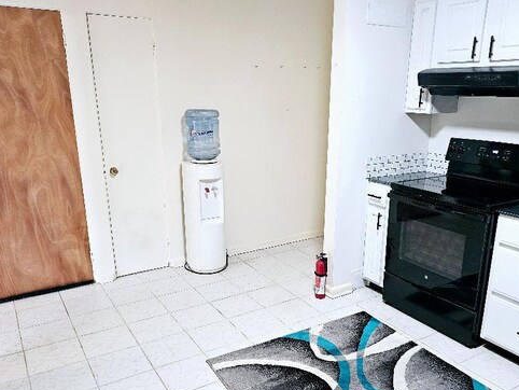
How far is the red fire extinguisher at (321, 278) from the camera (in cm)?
337.9
